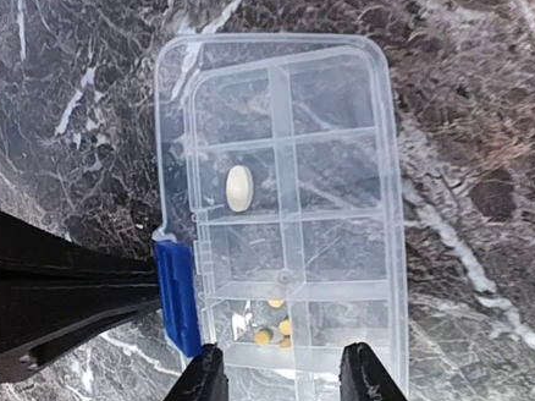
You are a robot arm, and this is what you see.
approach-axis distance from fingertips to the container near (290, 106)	7.7 centimeters
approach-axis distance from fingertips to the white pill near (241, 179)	7.0 centimeters
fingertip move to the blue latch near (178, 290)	2.9 centimeters to the left, 0.5 centimeters up, 2.0 centimeters forward
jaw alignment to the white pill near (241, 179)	1.6 centimeters to the left, 1.2 centimeters up
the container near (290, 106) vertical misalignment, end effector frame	3.8 centimeters up
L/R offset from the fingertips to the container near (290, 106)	0.2 centimeters to the right
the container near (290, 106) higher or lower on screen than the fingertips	higher
